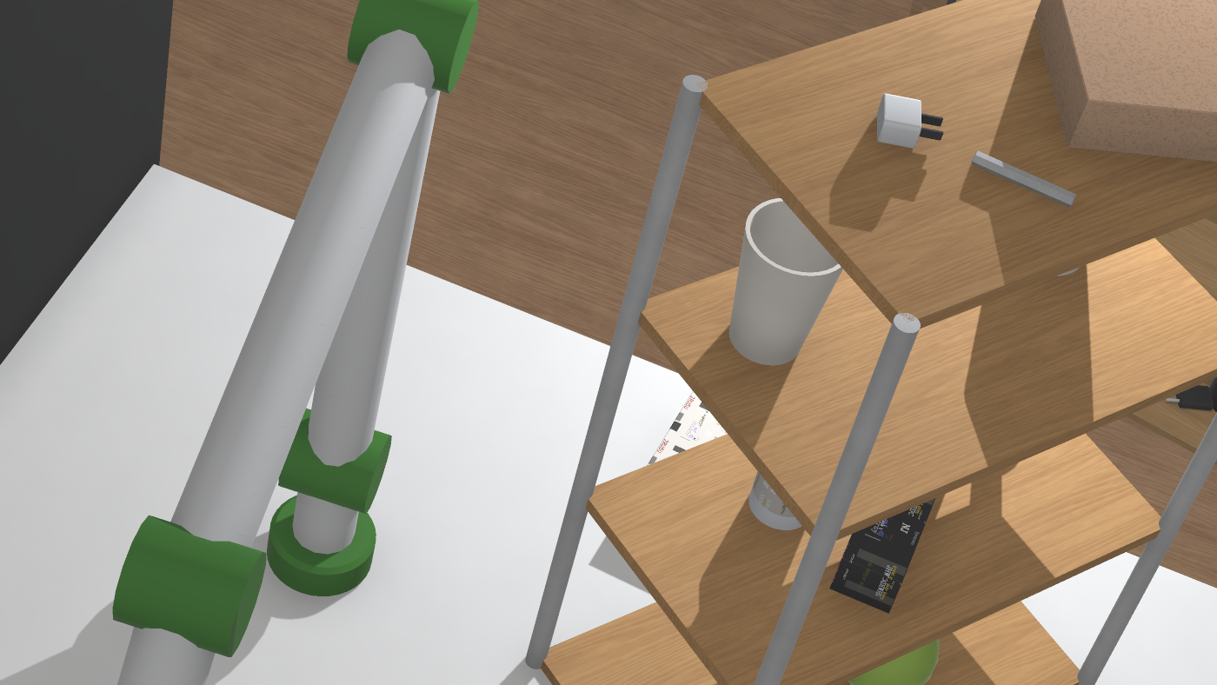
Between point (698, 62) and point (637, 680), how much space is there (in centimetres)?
183.3

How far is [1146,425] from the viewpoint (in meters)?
3.413

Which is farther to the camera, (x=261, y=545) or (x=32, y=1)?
(x=261, y=545)

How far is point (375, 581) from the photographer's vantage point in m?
2.063

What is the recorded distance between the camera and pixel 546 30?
3727mm

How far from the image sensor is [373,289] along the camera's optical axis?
5.998 ft

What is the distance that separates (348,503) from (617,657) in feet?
0.807

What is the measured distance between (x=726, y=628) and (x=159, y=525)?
0.494 m

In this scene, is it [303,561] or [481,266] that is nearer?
[303,561]

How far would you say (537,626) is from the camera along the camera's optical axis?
6.563 ft

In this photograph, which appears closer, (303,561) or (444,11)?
(444,11)

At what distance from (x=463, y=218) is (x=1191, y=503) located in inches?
64.70

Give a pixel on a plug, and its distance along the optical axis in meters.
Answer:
[904,122], 1.595 meters

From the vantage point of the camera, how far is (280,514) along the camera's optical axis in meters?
2.046

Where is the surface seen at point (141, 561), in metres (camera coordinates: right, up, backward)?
(-0.256, -0.120, -1.459)

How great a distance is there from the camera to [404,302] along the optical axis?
2.270 m

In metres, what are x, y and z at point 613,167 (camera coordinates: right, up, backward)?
(0.006, 0.235, -3.562)

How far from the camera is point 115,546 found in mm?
2040
